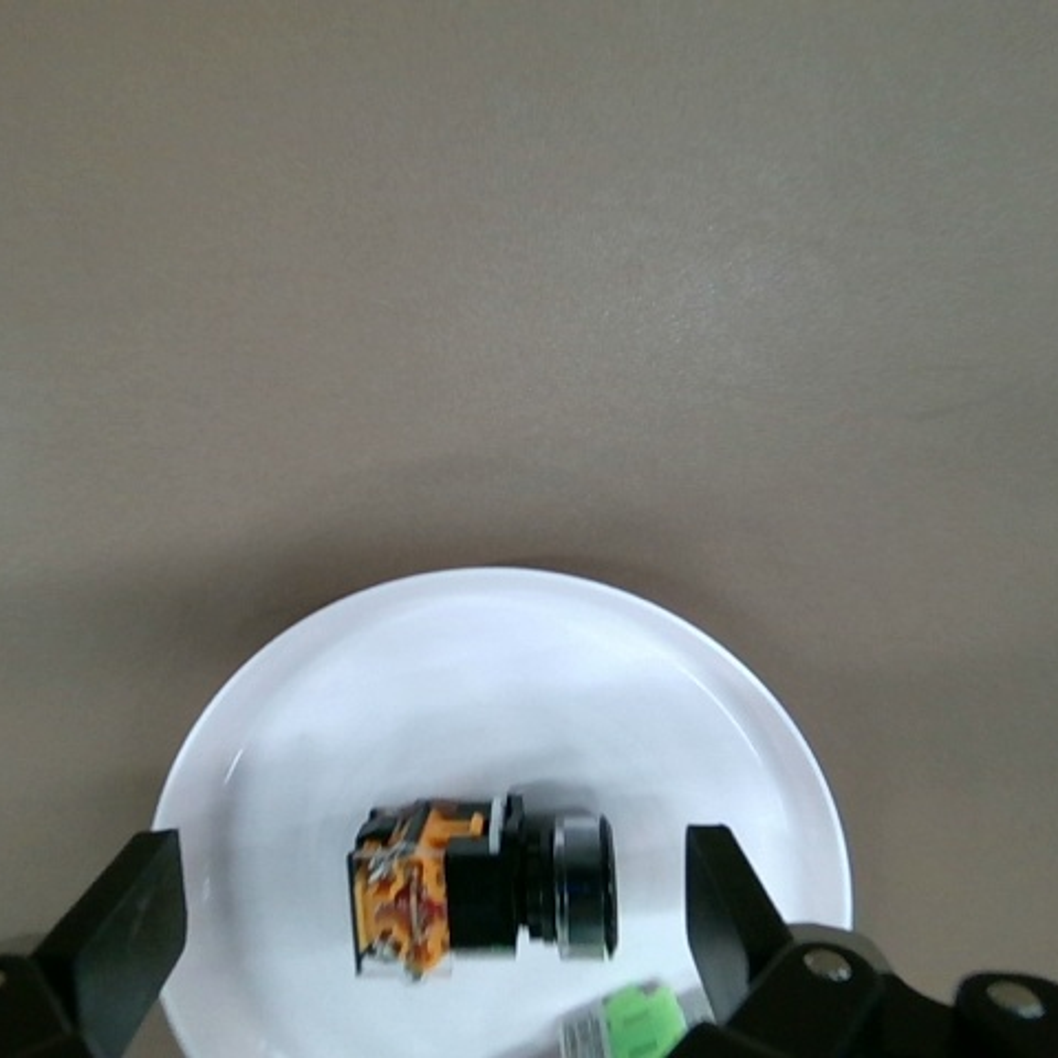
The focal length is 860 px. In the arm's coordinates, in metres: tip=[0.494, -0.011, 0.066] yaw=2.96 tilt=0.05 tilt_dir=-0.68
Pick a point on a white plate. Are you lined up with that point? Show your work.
White plate: pixel (463, 682)
Where the gripper would land: (459, 729)
Offset right in the image ≈ 0.002 m
Offset up in the image ≈ 0.014 m
Image right, in the arm's axes = (cos(yaw), sin(yaw)) = (cos(2.96), sin(2.96)) = (-0.984, 0.181)
Image up, in the arm's axes = (-sin(yaw), cos(yaw)) = (-0.181, -0.984)
Move = offset right × image right + offset up × image up = 0.002 × (-0.984, 0.181) + 0.014 × (-0.181, -0.984) = (-0.005, -0.013) m
Goal = tip + move = (0.494, -0.011) + (-0.005, -0.013) = (0.489, -0.024) m
Length of the move = √((-0.005)² + (-0.013)²) = 0.014 m
Lined up (within 0.02 m)? 0.014 < 0.02, so yes
